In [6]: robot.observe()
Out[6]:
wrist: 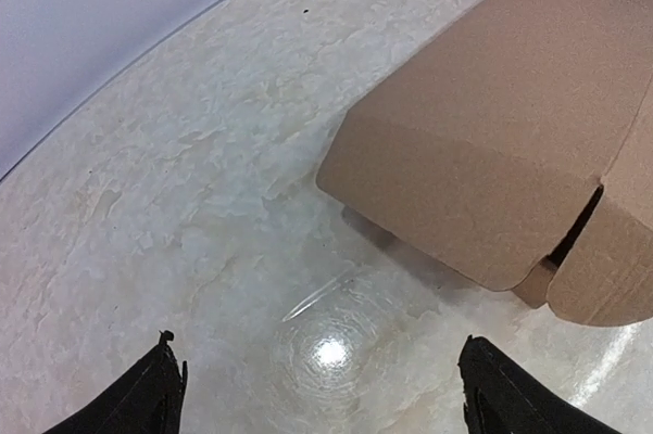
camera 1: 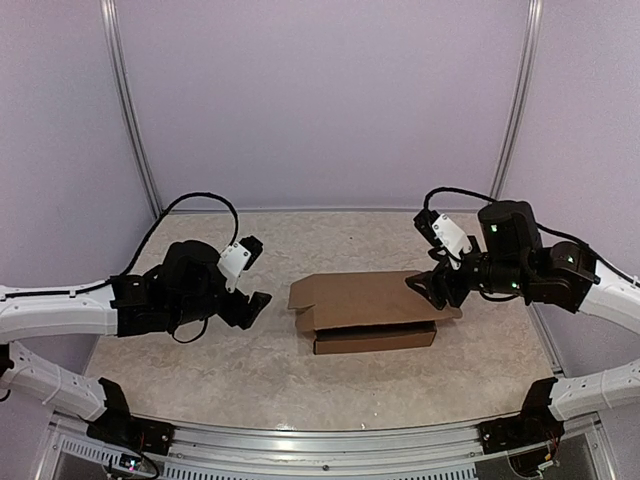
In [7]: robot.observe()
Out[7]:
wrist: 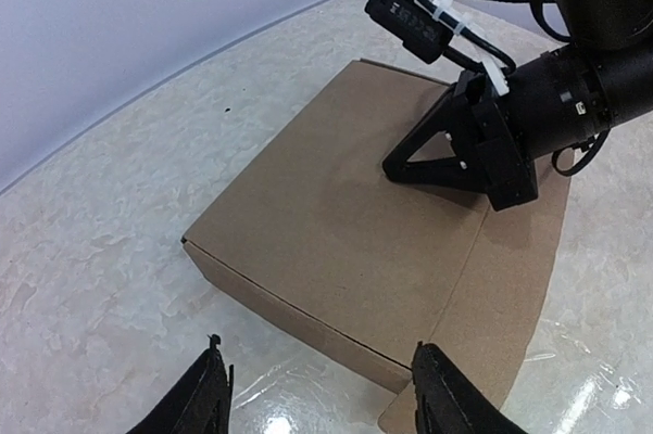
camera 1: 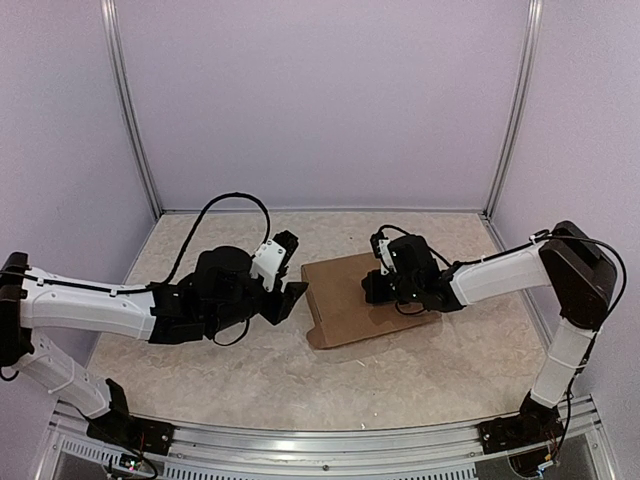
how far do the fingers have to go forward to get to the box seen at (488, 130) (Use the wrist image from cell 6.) 4.3 inches
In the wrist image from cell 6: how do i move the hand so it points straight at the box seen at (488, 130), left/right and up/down Right 3.4 inches and up 1.1 inches
